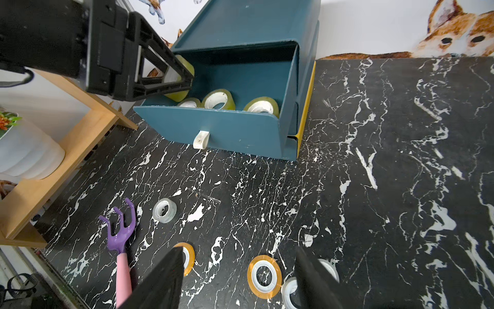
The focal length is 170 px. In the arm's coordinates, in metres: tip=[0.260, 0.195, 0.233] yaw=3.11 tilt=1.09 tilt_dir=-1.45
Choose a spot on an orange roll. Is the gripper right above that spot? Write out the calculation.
Orange roll: at (264, 276)
Where the gripper would land: (279, 274)
Gap right in the image: about -0.024 m
Gap up in the image: about -0.001 m
Image right, in the arm's axes = (cos(yaw), sin(yaw)) = (cos(3.11), sin(3.11)) = (-1.000, 0.032)
Image up, in the arm's axes = (-sin(yaw), cos(yaw)) = (-0.032, -1.000)
Move = gap right * image right + gap up * image up = -0.024 * (-1.000, 0.032) + (-0.001) * (-0.032, -1.000) = (0.024, 0.000) m
New position = tip + move = (0.260, 0.195) + (0.024, 0.000) = (0.284, 0.195) m
Distance to move = sqrt(0.024^2 + 0.000^2) = 0.024 m
Lined up (within 0.02 m)? 0.024 >= 0.02, so no
